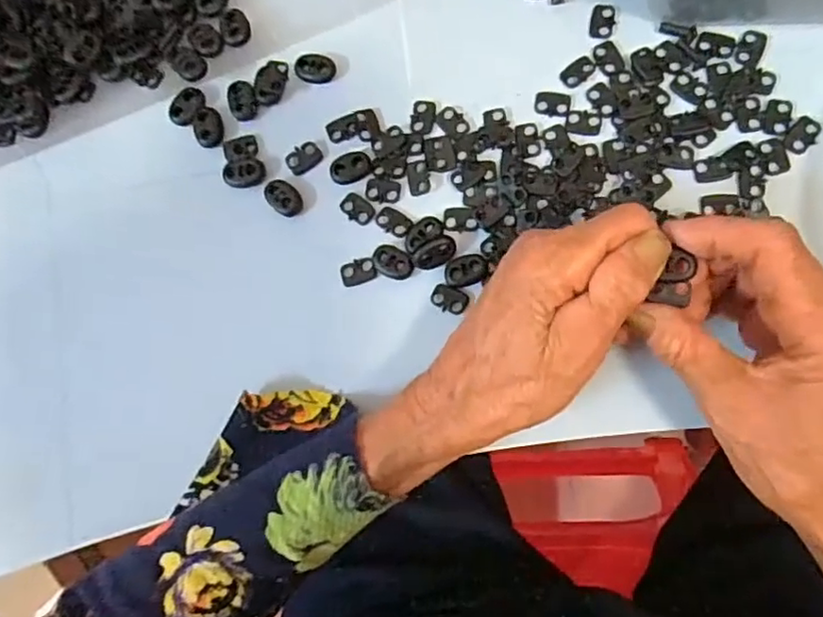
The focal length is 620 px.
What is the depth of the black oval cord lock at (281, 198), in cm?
32.1
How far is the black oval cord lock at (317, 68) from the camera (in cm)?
33.0
